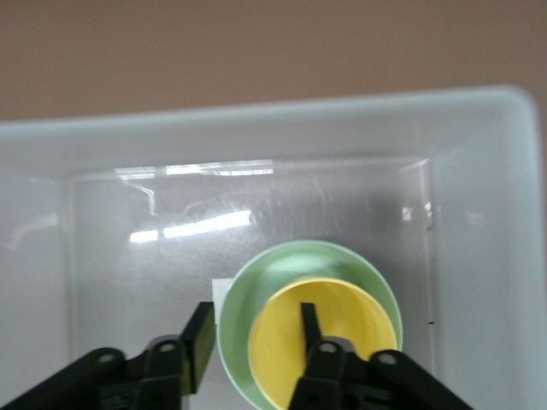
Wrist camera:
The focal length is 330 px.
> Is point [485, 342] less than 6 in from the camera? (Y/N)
N
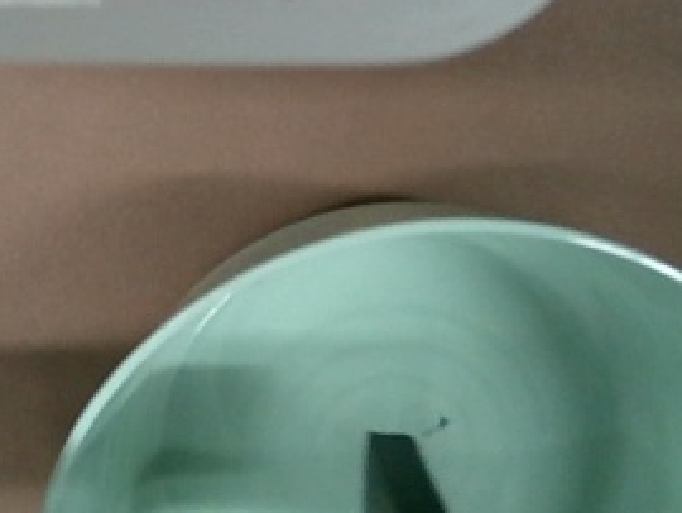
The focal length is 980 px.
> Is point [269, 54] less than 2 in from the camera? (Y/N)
N
